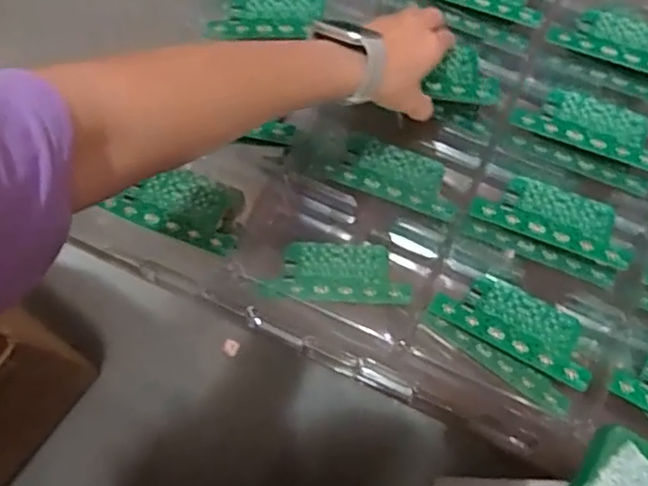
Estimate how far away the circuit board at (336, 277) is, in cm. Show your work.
Edge pixels: (261, 283), (411, 288)
Real span ~ 13.6 cm
Span in pixels = sqrt((411 - 261)**2 + (288 - 283)**2) = 150 px
Focal length ~ 640 px
Depth = focal length * real span / span in pixels = 640 * 13.6 / 150 = 58.0 cm
